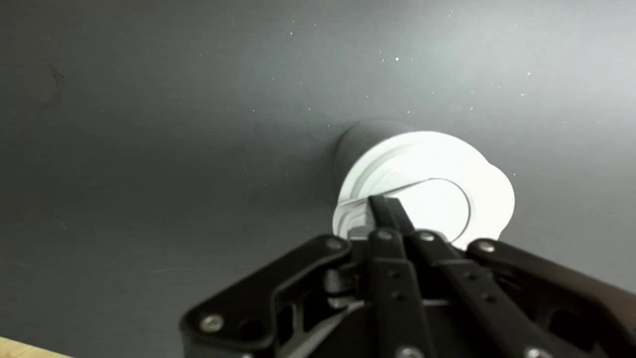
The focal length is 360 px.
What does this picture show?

A black robot gripper reaches toward a dark object with a white lid-like top, set against a dark grey surface with small bright specks.

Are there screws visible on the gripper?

Yes, there are several.

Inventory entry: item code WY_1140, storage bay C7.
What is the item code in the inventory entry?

The item code is WY_1140.

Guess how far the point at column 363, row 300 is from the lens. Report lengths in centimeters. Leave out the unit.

12.5

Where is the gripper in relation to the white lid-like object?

The gripper's closed fingers are in front of the white lid-like object, partly covering it.

